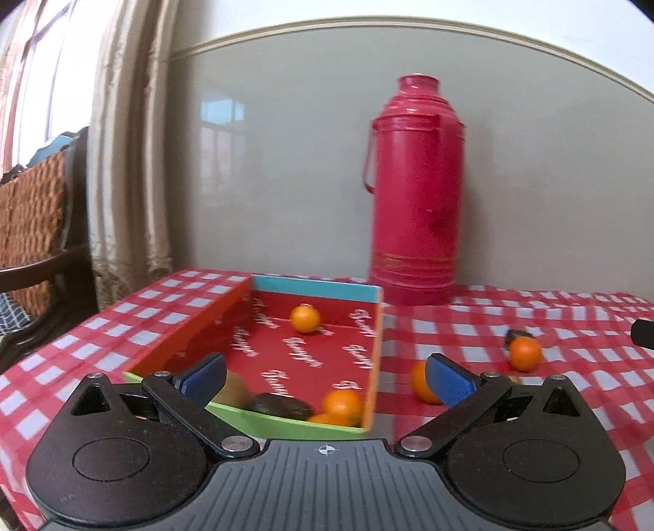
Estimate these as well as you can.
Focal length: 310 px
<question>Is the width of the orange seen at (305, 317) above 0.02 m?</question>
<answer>yep</answer>
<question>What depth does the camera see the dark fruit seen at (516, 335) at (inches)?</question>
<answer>11.9</answer>
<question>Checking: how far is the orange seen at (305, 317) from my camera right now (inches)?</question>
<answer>13.8</answer>
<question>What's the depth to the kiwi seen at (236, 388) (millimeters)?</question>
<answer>201</answer>
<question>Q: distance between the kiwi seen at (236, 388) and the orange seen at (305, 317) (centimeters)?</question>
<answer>15.9</answer>
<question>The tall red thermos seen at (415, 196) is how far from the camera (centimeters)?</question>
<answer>40.0</answer>
